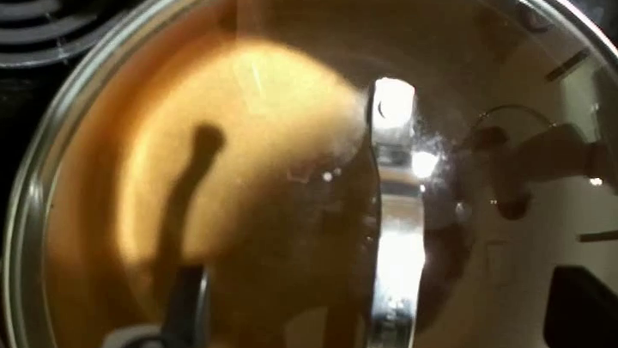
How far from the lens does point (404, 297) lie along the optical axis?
158 mm

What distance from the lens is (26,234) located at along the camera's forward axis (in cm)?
19.8

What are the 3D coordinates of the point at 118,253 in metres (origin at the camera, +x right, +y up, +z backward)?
(-0.095, -0.040, -0.304)

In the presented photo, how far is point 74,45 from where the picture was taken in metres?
0.301

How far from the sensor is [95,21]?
303mm

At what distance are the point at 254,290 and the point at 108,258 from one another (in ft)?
0.245

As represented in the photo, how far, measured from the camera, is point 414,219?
16.1cm

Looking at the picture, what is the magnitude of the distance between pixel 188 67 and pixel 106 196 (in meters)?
0.074

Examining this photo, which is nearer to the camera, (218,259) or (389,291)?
(389,291)

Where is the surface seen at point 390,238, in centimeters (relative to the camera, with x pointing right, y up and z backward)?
(2.0, -1.6, -15.9)

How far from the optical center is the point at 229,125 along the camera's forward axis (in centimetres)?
31.6

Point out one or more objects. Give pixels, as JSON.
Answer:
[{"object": "glass lid", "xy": [322, 208]}]

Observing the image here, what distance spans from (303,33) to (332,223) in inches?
3.69

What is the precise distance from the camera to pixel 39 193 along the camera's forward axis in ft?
0.647

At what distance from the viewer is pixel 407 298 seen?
0.517ft

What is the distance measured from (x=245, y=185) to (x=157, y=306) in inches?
3.03

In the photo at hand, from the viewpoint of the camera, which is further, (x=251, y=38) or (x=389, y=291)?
(x=251, y=38)
